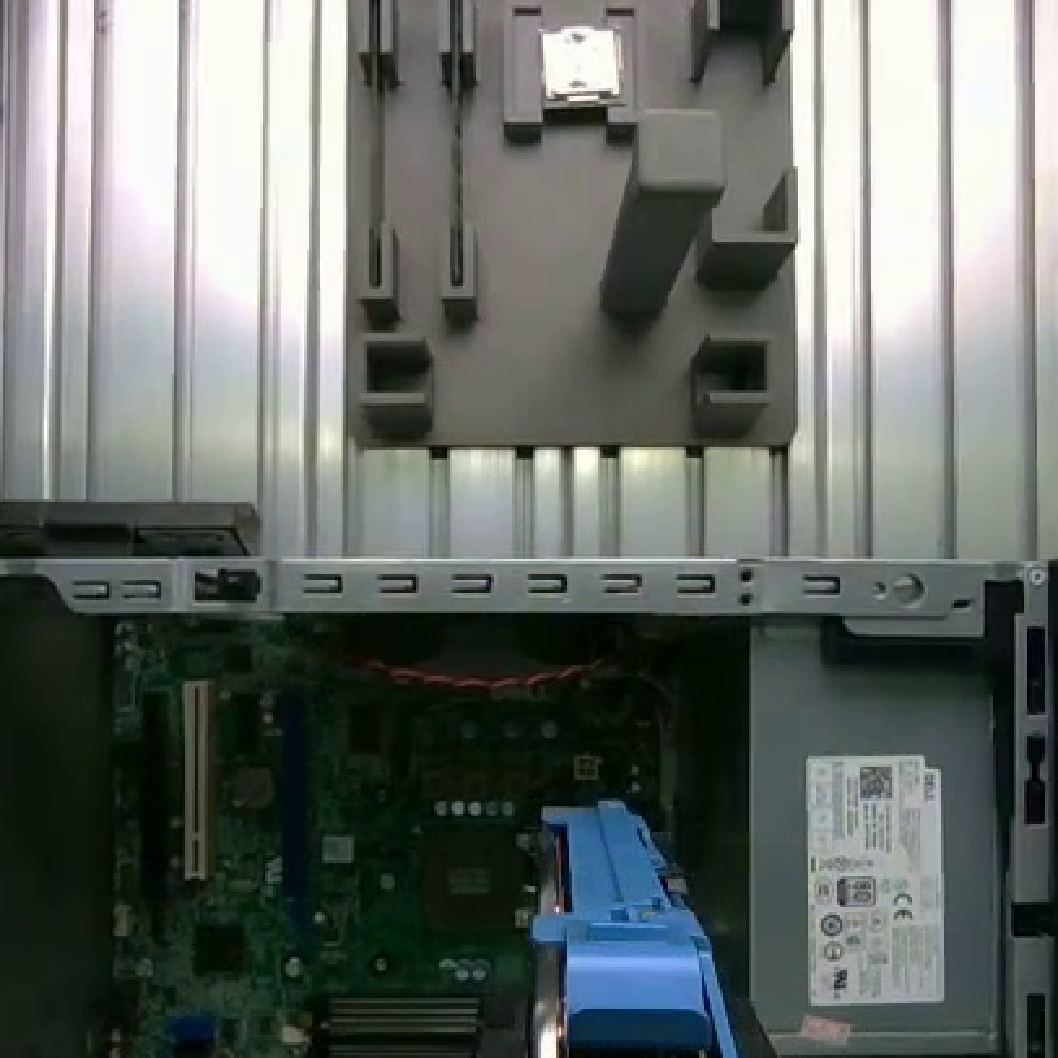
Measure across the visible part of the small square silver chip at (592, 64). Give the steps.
Actual size ≈ 3.4 cm
Endpoints: (544, 64), (619, 64)
Apparent size = 619 − 544 = 75 px
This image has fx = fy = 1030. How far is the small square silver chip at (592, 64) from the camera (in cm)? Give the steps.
Distance from the camera = focal length × actual size / apparent size = 1030 × 3.4 / 75 = 46.7 cm
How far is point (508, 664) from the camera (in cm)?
31.6
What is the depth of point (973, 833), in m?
0.321
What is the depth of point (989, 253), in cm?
48.7
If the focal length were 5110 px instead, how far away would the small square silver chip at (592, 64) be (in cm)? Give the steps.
Distance from the camera = focal length × actual size / apparent size = 5110 × 3.4 / 75 = 231.7 cm
